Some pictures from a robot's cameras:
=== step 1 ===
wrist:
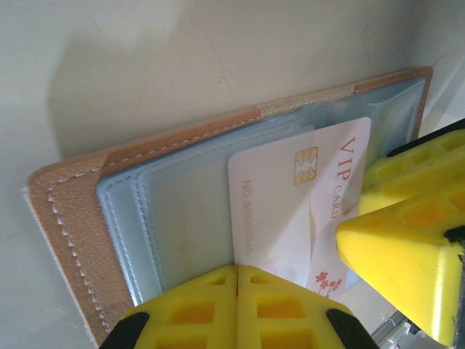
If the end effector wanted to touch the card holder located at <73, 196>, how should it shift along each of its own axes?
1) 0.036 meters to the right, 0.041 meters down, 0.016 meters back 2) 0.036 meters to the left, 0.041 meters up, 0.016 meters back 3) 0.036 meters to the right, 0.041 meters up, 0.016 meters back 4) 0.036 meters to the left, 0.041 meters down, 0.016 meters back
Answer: 2) 0.036 meters to the left, 0.041 meters up, 0.016 meters back
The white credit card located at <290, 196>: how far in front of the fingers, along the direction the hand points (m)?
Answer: 0.011 meters.
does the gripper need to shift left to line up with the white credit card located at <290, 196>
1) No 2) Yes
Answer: 1) No
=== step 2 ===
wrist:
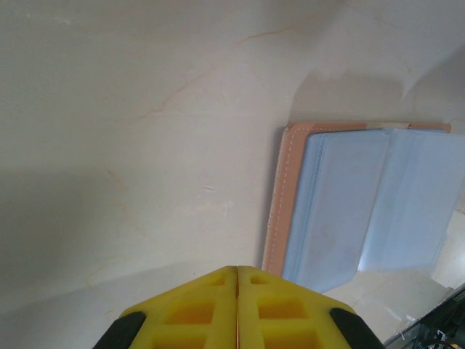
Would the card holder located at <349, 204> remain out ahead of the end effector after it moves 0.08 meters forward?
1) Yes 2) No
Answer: 2) No
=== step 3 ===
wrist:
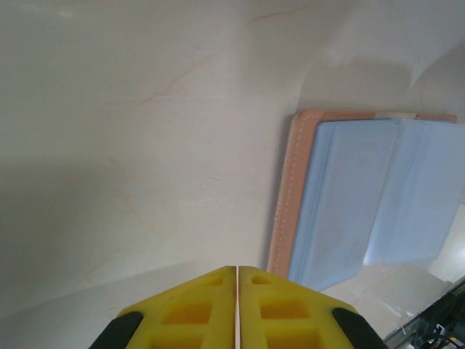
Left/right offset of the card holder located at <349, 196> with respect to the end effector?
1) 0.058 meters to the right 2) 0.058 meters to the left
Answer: 1) 0.058 meters to the right
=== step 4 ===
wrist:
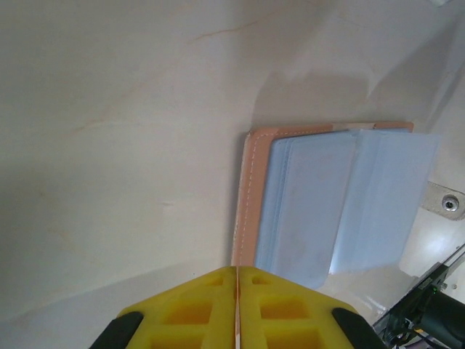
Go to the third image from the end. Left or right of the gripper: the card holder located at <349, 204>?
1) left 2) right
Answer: 2) right
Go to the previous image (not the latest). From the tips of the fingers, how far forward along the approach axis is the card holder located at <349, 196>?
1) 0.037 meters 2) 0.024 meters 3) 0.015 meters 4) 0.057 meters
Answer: 4) 0.057 meters
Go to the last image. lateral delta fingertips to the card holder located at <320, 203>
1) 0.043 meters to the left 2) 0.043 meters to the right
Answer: 2) 0.043 meters to the right
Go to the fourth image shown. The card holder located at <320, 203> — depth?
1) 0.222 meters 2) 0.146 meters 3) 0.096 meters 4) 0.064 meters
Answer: 2) 0.146 meters
